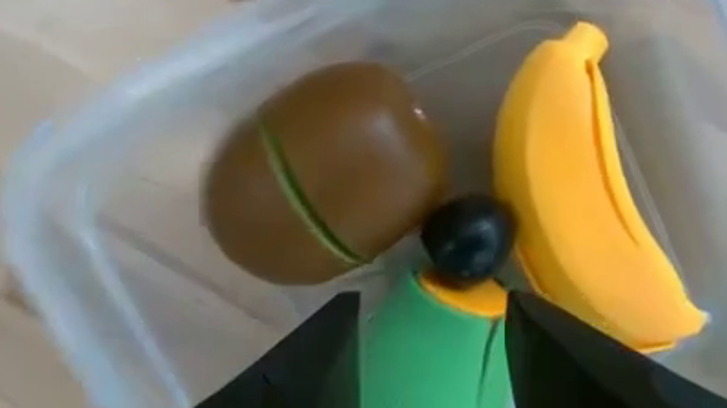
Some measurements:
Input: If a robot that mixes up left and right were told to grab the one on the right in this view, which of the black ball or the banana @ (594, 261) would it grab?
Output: the black ball
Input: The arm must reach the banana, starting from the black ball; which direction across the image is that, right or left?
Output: right
